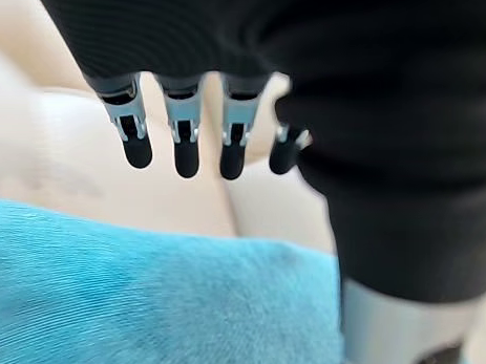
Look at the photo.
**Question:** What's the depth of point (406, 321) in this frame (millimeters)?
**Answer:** I'd estimate 62mm.

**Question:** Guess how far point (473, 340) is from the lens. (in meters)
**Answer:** Somewhere near 0.318m.

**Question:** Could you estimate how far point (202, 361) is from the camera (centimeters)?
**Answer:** Around 14.1cm.

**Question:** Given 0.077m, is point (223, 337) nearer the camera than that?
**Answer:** no

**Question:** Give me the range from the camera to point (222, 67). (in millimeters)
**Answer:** Somewhere near 89mm.

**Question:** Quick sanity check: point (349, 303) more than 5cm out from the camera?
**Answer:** yes

